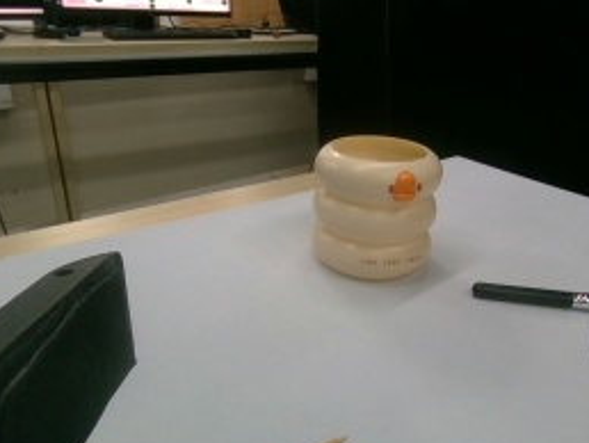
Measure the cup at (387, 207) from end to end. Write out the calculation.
Physical span ≈ 9.5 cm
Endpoints: (316, 207), (434, 207)
Span in pixels = 434 - 316 = 118 px
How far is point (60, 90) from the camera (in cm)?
139.3
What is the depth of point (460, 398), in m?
0.288
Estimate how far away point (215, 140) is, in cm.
176.1
